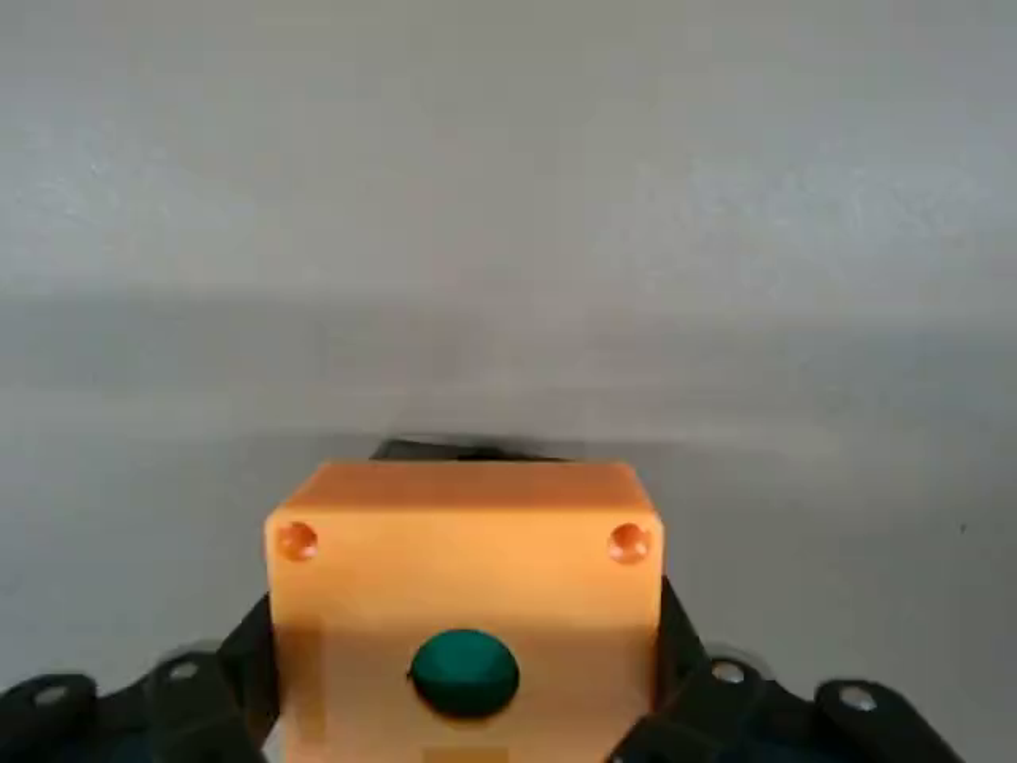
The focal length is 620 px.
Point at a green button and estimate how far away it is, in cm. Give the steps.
Pixel: (464, 671)
Edge pixels: (409, 673), (518, 673)
Apparent span = 518 − 409 = 109 px
Actual span ≈ 2.2 cm
Distance from the camera = focal length × actual span / apparent span = 620 × 2.2 / 109 = 12.5 cm
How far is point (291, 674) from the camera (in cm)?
12.0
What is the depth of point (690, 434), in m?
0.200
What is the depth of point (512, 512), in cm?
11.5
